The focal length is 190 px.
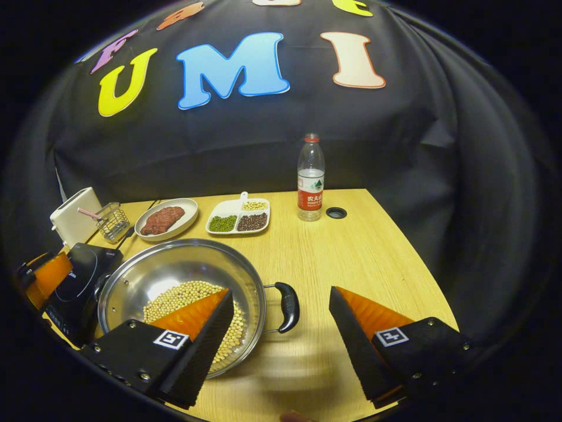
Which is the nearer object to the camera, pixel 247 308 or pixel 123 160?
pixel 247 308

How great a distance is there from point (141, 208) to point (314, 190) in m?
0.616

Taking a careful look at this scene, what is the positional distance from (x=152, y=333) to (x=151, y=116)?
2.292ft

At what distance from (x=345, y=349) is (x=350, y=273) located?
15.5 cm

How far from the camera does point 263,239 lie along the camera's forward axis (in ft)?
1.326

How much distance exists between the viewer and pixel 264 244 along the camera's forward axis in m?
0.390

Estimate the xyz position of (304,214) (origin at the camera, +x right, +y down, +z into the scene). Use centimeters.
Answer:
(5.7, 1.0, 44.7)

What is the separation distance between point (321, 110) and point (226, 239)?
0.473 m

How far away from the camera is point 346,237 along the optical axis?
0.385m

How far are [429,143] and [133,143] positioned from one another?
1.021 m

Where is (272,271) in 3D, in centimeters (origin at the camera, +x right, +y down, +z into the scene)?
(-1.5, 12.3, 32.0)

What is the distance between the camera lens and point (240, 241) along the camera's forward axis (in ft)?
1.320

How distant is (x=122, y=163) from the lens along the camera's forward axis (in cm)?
53.2

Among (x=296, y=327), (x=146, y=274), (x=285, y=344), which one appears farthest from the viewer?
(x=146, y=274)

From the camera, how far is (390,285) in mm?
258

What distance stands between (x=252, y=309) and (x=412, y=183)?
609 millimetres

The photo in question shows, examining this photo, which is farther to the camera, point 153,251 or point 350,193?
point 350,193

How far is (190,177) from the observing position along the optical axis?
0.582m

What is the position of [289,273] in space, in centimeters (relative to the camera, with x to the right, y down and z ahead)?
(1.5, 12.5, 31.4)

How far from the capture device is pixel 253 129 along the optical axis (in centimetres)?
50.6

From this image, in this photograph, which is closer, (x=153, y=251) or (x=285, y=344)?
(x=285, y=344)

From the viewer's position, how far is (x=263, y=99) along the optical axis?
1.495 ft

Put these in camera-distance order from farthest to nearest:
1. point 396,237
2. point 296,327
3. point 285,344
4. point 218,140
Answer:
1. point 218,140
2. point 396,237
3. point 296,327
4. point 285,344
